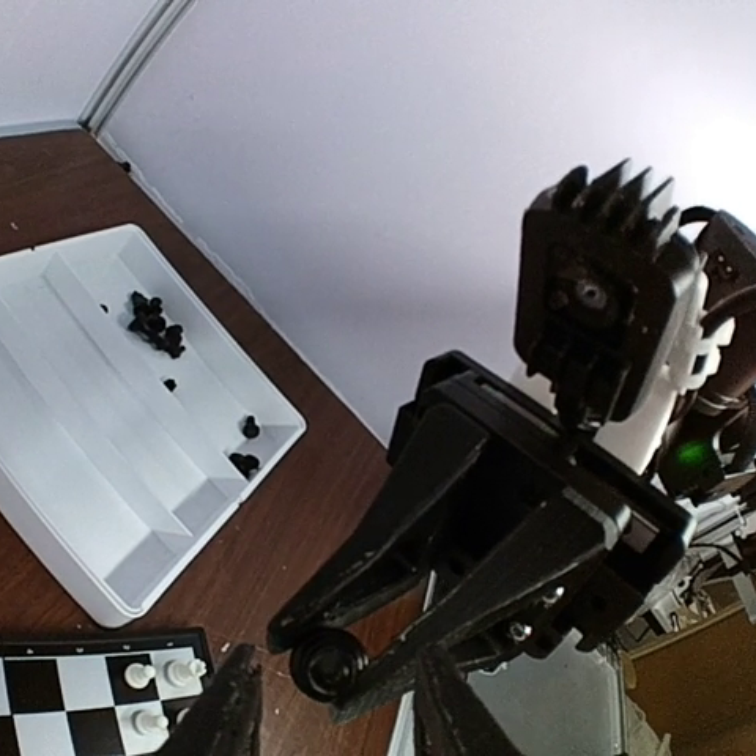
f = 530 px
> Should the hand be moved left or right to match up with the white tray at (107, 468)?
The answer is left.
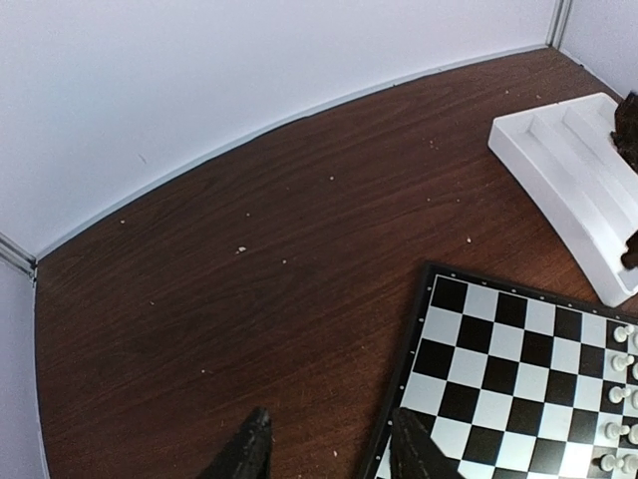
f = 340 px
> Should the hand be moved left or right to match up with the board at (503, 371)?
The answer is right.
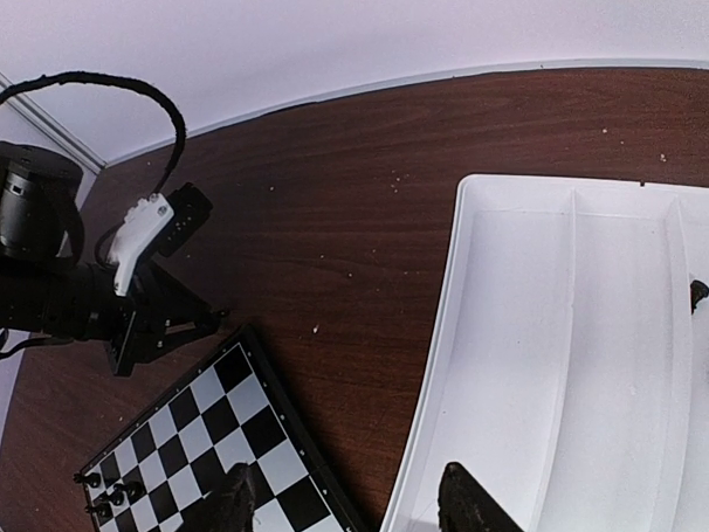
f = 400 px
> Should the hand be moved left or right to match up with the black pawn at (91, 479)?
The answer is left.
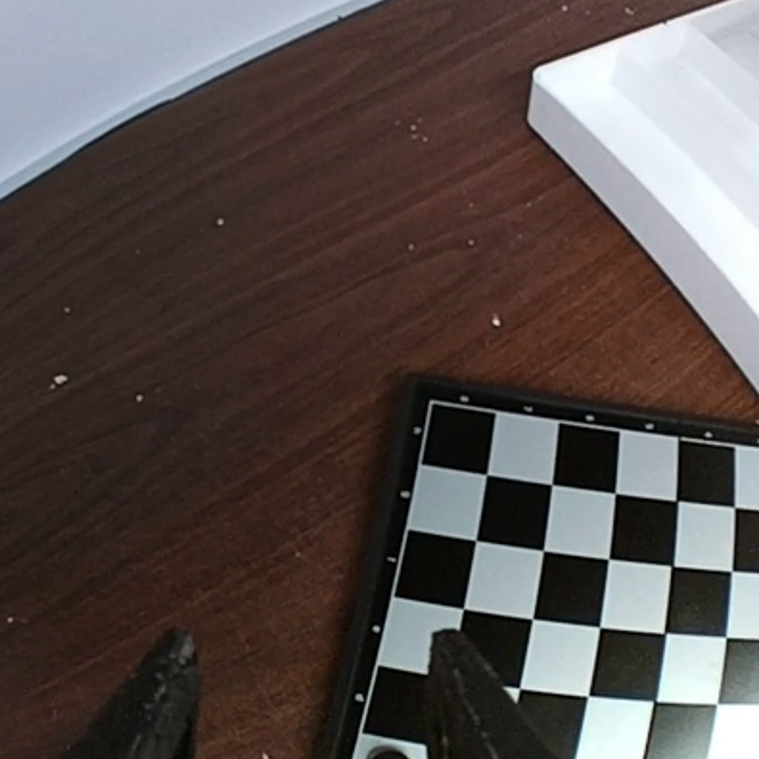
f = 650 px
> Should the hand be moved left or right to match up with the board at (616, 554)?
The answer is right.
